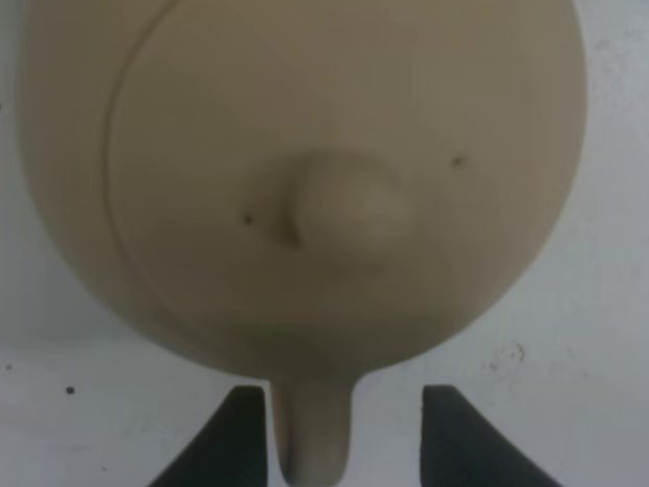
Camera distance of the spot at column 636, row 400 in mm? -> 217 millimeters
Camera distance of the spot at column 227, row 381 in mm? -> 196 millimeters
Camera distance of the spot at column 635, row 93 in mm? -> 162 millimeters
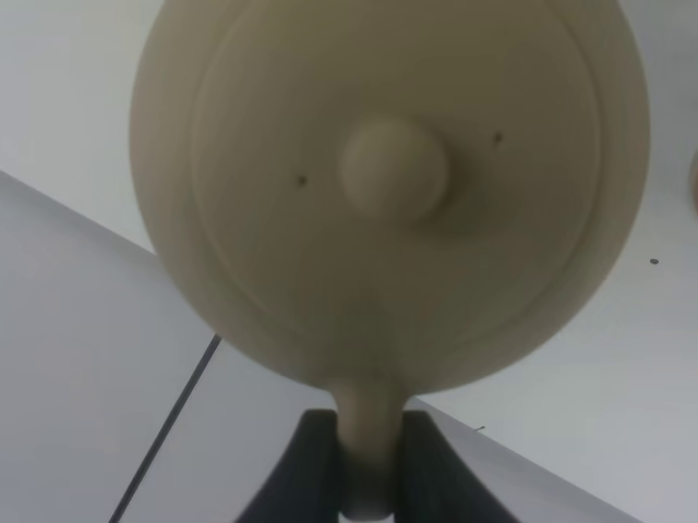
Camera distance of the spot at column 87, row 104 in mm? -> 296 millimeters
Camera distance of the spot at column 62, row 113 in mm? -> 301 millimeters
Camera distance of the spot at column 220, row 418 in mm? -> 408 millimeters
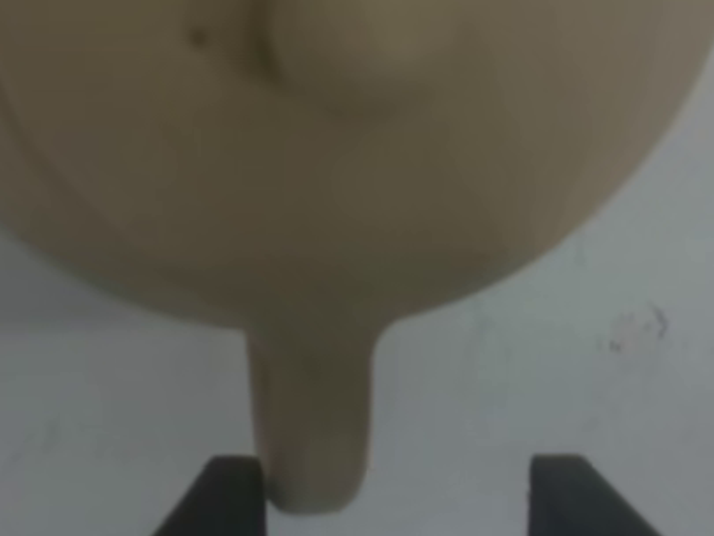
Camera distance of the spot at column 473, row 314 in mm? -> 201 millimeters
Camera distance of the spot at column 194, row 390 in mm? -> 202 millimeters
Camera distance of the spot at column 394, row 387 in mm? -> 208 millimeters
